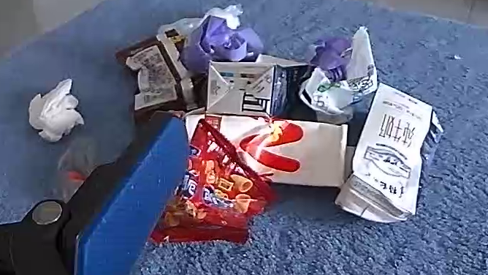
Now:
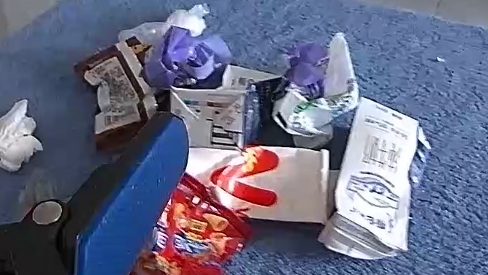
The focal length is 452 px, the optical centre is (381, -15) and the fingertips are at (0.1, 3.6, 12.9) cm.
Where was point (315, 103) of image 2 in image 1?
[338, 84]
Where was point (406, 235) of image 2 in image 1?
[416, 203]
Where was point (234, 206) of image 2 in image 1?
[259, 170]
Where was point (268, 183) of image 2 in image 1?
[292, 152]
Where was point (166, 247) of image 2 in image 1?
[195, 195]
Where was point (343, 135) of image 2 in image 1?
[362, 117]
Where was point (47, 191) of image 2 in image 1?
[83, 159]
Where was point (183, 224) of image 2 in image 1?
[212, 180]
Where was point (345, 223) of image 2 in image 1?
[360, 184]
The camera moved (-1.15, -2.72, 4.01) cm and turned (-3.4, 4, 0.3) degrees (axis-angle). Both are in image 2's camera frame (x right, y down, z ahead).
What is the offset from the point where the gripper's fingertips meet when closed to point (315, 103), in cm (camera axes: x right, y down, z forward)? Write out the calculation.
Same point in image 1: (338, 84)
Lens distortion: small
With the camera's turn undone = (338, 84) rotated by (3.4, -4, -0.3) degrees = (307, 57)
Disparity in y = 57 - 103 = -46 px
Pixels from centre = 57 - (-15) = 72 px
Depth = (focal length * move down - pixels from centre * move ahead) / disparity = (452 * (-2.72) - 72 * 4.01) / (-46) = (-1229.44 - 288.72) / (-46) = -1518.16 / (-46) = 33.0 cm
Right of the camera ~ -4.9 cm
Down from the camera ~ 8.8 cm
From the fingertips = (right, down, depth) - fingertips = (-4.9, 8.8, 33.0) - (0.1, 3.6, 12.9) = (-5.0, 5.2, 20.1) cm
Is that point where the fingertips would close? no
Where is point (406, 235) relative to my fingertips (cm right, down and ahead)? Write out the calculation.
Same point in image 1: (416, 203)
Lens distortion: too large to triangulate
Depth by eye ~ 26.0 cm
Right of the camera ~ 1.6 cm
Down from the camera ~ 16.1 cm
From the fingertips = (right, down, depth) - fingertips = (1.6, 16.1, 26.0) - (0.1, 3.6, 12.9) = (1.5, 12.5, 13.1) cm
Is that point where the fingertips would close? no
